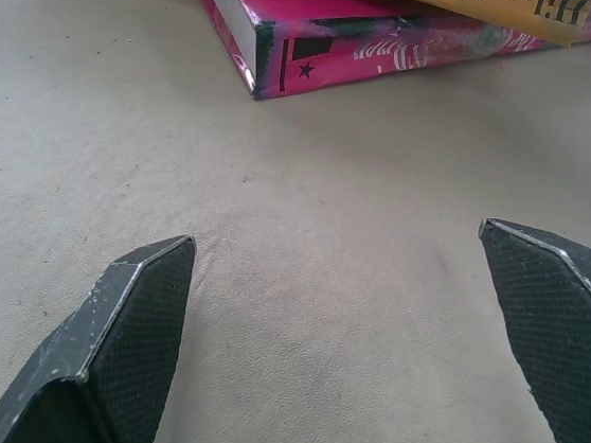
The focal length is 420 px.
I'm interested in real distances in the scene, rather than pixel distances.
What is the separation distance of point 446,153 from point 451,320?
2.56 inches

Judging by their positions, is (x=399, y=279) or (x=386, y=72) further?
(x=386, y=72)

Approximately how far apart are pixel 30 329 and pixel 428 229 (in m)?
0.112

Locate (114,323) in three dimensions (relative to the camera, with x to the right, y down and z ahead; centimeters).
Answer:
(-2.8, 1.6, 6.4)

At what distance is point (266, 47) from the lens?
0.135 metres

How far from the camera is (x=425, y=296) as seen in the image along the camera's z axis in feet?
0.389

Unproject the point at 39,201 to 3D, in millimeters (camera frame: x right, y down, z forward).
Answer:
(-72, -6, 117)

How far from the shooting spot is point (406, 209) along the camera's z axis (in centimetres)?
13.5

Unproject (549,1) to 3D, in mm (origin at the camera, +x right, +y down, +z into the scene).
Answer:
(80, -70, 129)

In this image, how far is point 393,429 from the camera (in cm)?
9.8

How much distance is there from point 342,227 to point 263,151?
3.8cm

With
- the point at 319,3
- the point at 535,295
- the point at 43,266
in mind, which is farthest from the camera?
the point at 319,3

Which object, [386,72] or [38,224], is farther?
[386,72]

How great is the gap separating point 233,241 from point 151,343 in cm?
4.8

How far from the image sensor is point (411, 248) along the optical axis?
127 mm

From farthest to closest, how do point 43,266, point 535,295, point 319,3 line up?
point 319,3 → point 43,266 → point 535,295

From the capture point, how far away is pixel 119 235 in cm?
11.5

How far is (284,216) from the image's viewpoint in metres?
0.127

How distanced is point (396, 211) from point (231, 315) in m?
0.062

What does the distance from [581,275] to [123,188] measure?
11.5 centimetres

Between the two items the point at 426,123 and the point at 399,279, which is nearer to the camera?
the point at 399,279

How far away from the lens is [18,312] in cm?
10.0

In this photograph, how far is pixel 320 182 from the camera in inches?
5.34
